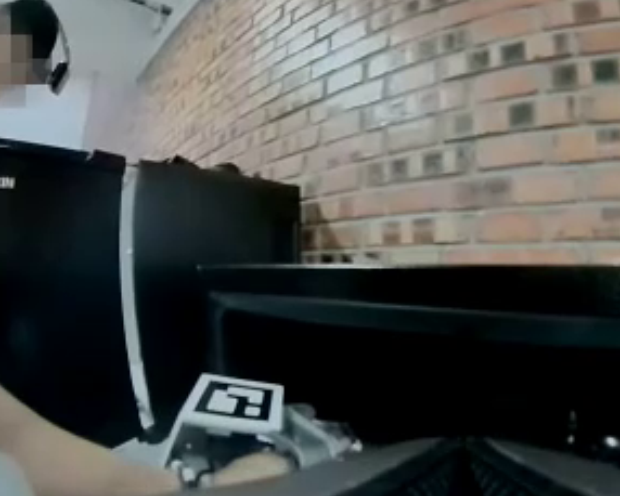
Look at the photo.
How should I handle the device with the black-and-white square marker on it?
Hold it by its body and avoid scratching or covering the marker.
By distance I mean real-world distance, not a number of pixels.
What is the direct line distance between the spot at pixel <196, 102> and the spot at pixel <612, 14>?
~1450 millimeters
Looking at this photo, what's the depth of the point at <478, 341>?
~123 millimeters
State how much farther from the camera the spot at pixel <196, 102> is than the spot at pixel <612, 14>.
~1118 millimeters
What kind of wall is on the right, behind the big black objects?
A brick wall
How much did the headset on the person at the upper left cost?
I can't tell what the headset cost from a photo.
